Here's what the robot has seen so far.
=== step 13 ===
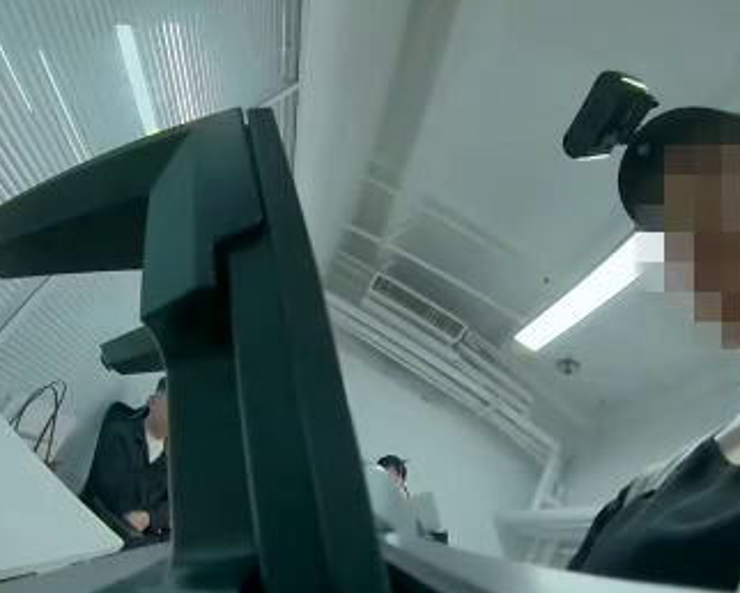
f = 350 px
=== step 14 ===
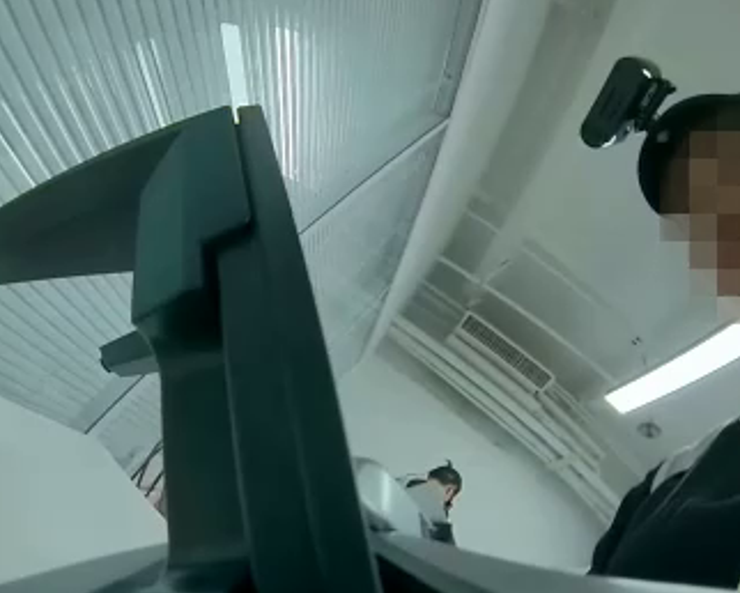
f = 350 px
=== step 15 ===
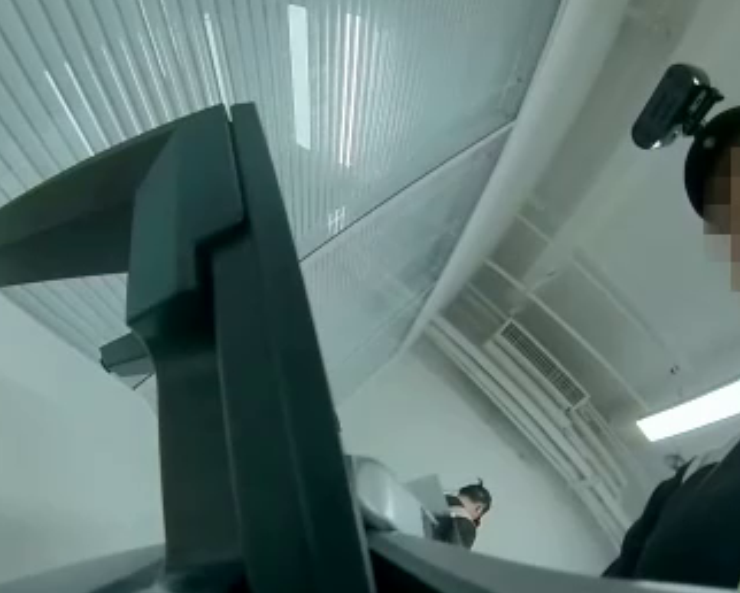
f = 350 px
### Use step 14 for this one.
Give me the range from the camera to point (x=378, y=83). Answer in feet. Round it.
3

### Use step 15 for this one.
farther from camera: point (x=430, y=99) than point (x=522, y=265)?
No

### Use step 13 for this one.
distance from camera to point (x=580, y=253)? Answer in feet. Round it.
8

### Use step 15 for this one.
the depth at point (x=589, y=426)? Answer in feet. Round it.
9

